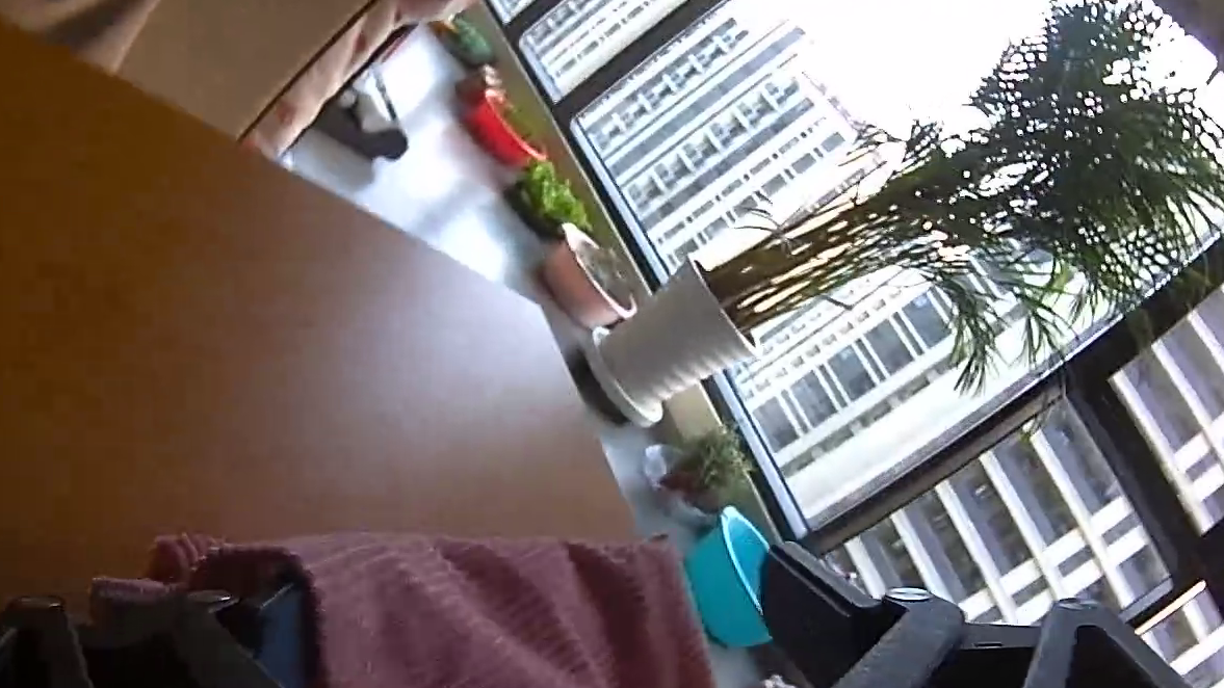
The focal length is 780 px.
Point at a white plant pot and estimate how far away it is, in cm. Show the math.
Pixel: (682, 339)
Edge pixels: (605, 390), (720, 309)
Apparent size = sqrt((720 - 605)^2 + (390 - 309)^2) = 141 px
Actual size: about 38.2 cm
Depth = focal length * actual size / apparent size = 780 * 38.2 / 141 = 211.3 cm
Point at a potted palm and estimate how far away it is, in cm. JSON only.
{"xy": [1092, 179], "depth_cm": 160.7}
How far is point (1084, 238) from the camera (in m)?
1.62
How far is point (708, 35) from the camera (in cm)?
271.9
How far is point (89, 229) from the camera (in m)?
0.24
